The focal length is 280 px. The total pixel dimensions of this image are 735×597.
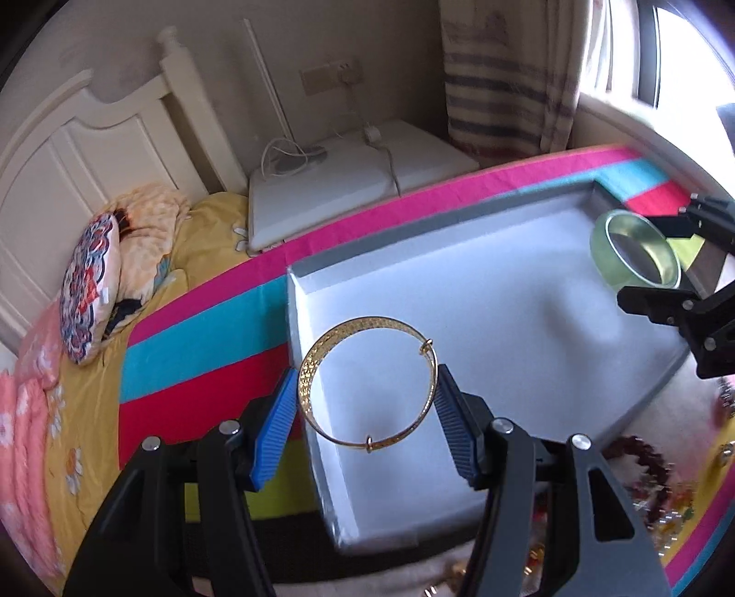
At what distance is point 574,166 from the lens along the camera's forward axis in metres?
0.259

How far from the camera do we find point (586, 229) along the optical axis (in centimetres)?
19.4

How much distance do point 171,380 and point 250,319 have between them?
0.305 ft

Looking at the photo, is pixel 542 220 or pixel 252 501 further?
pixel 542 220

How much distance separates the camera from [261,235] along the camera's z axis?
1.732 ft

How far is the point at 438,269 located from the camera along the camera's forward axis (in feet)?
0.650

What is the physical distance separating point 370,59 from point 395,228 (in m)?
0.780

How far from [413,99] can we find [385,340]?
2.961ft

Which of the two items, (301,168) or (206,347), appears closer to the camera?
(206,347)

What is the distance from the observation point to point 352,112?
72.6cm

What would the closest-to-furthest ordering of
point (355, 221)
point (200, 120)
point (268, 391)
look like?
point (268, 391), point (355, 221), point (200, 120)

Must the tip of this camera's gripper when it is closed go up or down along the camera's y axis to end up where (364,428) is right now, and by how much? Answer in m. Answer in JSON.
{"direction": "down", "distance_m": 0.035}

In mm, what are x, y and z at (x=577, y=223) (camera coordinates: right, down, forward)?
(192, -72, 199)

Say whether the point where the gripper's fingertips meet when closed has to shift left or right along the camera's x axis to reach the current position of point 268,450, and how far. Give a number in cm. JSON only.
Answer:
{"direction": "left", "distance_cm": 2.8}

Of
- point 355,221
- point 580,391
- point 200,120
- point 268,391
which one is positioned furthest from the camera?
point 200,120

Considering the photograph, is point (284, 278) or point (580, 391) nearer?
point (580, 391)

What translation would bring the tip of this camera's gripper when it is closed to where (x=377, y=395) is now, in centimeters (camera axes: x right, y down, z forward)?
(0.7, 1.8, 2.5)

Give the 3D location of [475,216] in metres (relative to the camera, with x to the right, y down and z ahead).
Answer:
(0.083, -0.066, 0.199)

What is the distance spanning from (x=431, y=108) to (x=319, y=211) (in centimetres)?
62.4

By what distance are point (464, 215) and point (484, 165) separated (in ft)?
1.790

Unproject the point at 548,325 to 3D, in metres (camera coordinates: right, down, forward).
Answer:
(0.118, 0.015, 0.157)

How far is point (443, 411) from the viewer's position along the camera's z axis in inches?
3.93

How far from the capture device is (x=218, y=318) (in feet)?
0.723

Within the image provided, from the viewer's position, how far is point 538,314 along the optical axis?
0.163 meters

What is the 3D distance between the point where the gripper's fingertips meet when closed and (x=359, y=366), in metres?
0.038

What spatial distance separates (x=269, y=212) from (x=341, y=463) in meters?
0.558

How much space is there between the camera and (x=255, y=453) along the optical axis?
6.5cm
